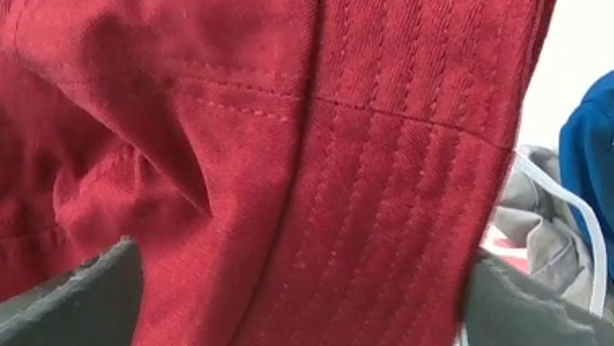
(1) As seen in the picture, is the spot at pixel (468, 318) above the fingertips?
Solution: No.
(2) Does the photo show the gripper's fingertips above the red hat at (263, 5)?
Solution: No.
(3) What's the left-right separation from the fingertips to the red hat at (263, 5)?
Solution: Best guess: 0.3 in to the left.
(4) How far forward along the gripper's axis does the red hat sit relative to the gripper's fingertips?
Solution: Approx. 1.5 in.
